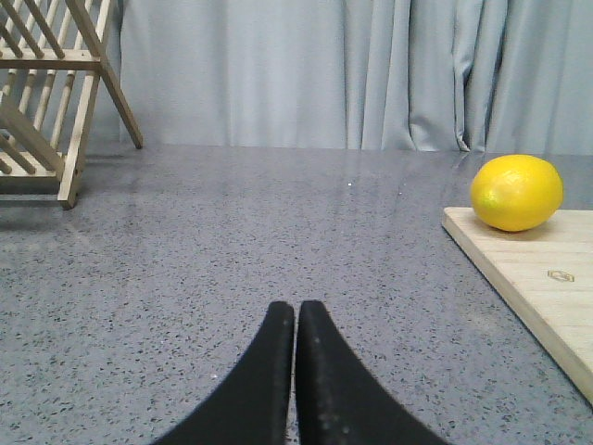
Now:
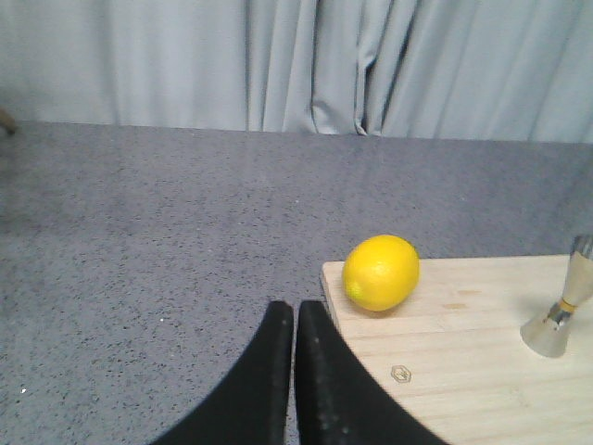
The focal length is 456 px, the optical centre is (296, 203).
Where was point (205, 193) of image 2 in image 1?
[311, 178]
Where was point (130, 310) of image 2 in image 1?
[246, 235]
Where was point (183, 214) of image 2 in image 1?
[292, 188]
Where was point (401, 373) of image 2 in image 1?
[561, 275]
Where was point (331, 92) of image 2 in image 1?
[428, 105]
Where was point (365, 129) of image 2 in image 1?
[468, 145]
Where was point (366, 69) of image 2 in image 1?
[463, 75]
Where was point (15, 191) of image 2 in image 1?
[141, 174]
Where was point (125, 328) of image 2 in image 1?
[242, 245]
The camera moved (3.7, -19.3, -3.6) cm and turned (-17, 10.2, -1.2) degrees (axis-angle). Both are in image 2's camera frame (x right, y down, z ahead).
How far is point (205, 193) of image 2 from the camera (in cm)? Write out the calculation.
Same point in image 1: (311, 178)
Lens distortion: small
Corrected for the turn = (311, 178) rotated by (17, -10.2, 1.2) degrees = (229, 34)
Parallax in y = 34 - 193 = -159 px
Pixels from centre = 34 - 203 = -169 px
Depth = (focal length × move down - pixels from centre × move ahead) / parallax = (456 × (-19.3) - (-169) × (-3.6)) / (-159) = (-8800.8 - 608.4) / (-159) = -9409.2 / (-159) = 59.2 cm
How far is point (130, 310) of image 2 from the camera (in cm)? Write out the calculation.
Same point in image 1: (246, 235)
Lens distortion: small
Corrected for the turn = (246, 235) rotated by (17, -10.2, 1.2) degrees = (159, 94)
Parallax in y = 94 - 310 = -216 px
Pixels from centre = 94 - 203 = -109 px
Depth = (focal length × move down - pixels from centre × move ahead) / parallax = (456 × (-19.3) - (-109) × (-3.6)) / (-216) = (-8800.8 - 392.4) / (-216) = -9193.2 / (-216) = 42.6 cm
